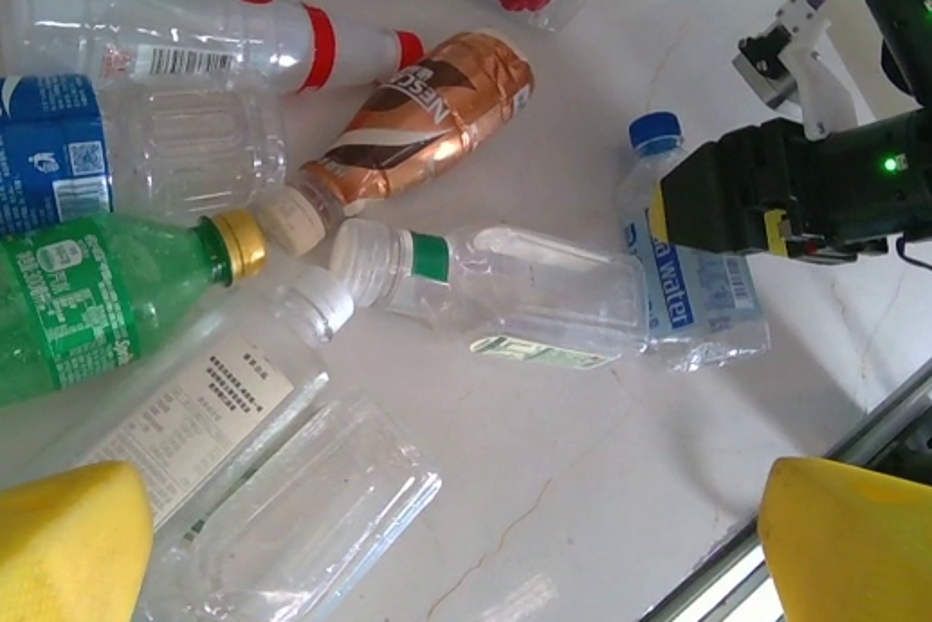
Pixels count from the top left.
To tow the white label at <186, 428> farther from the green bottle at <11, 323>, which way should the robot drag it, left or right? right
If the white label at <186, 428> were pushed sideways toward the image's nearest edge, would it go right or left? left
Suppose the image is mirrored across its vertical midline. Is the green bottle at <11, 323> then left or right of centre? right
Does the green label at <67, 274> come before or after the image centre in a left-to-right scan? before
